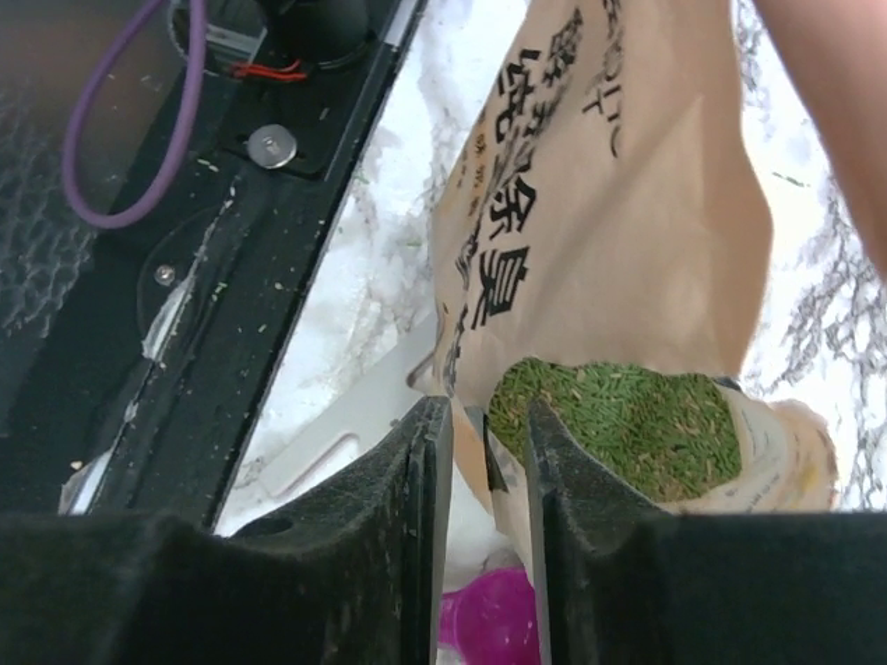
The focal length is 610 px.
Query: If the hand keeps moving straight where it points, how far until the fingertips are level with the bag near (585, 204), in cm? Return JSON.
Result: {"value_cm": 1.9}
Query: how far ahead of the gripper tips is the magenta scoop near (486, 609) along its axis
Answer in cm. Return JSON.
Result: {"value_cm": 0.6}
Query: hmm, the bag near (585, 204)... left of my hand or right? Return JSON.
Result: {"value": "right"}
